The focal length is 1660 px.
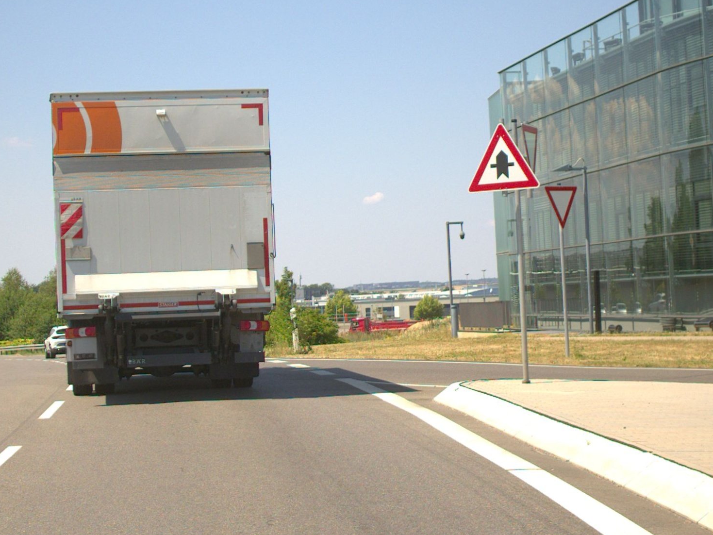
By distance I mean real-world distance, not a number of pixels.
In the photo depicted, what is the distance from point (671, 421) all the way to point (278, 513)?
503 centimetres

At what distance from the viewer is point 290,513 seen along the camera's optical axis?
33.4ft

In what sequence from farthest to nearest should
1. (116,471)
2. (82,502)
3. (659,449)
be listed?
(116,471), (659,449), (82,502)

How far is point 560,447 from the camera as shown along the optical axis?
42.6 feet

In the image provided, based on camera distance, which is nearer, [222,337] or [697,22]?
[222,337]

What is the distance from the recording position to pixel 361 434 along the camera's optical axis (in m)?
15.0

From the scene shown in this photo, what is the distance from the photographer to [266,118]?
62.3 feet

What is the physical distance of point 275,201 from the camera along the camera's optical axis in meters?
19.0

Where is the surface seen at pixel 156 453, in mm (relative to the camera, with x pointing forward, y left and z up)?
(13920, 1678, -1553)

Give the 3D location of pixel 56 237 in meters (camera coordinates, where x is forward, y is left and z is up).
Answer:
(18.72, 3.40, 0.34)

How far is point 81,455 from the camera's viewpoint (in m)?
14.1

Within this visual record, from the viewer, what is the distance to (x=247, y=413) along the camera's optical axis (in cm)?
1775

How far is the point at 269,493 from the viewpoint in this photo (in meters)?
11.0

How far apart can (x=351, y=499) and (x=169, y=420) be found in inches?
271

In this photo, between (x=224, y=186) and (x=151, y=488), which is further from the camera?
(x=224, y=186)

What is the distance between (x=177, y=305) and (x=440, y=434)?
503 centimetres

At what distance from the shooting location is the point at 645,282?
49652 millimetres

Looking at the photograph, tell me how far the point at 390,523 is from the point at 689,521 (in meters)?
1.68

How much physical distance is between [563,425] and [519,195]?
492 centimetres

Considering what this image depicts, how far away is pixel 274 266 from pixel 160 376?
3.61 metres

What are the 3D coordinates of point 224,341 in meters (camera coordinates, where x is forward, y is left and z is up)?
(19.44, 1.55, -0.86)

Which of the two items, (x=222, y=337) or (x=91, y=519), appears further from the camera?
(x=222, y=337)

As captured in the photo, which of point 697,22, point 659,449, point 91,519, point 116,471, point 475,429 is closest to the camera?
point 91,519
